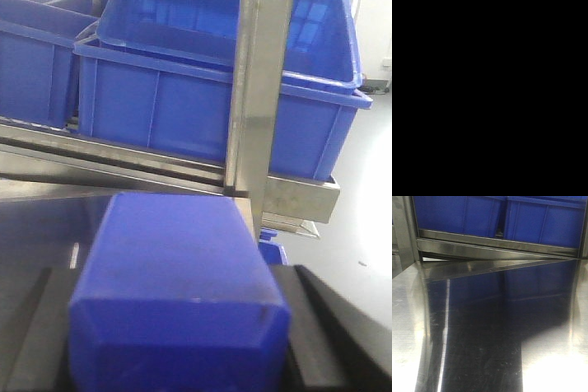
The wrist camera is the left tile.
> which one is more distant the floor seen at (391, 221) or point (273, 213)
The floor seen at (391, 221), I'd say.
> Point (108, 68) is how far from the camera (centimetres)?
64.0 centimetres, roughly.
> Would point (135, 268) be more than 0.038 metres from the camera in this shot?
yes
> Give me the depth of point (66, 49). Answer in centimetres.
Close to 67.3 centimetres.
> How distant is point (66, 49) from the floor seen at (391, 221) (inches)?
Around 71.8 inches, point to point.
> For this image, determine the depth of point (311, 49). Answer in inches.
The camera is 35.4 inches from point (311, 49).
